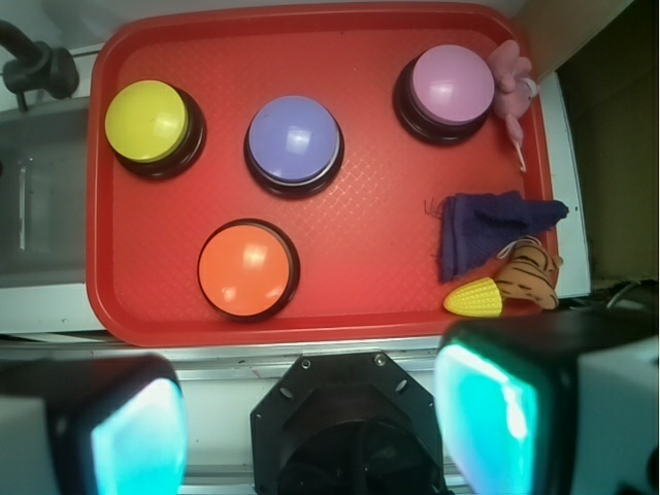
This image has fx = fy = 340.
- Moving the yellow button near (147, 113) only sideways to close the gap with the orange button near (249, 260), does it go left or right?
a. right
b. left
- a. right
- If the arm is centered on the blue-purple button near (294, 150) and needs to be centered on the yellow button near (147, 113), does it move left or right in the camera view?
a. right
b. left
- b. left
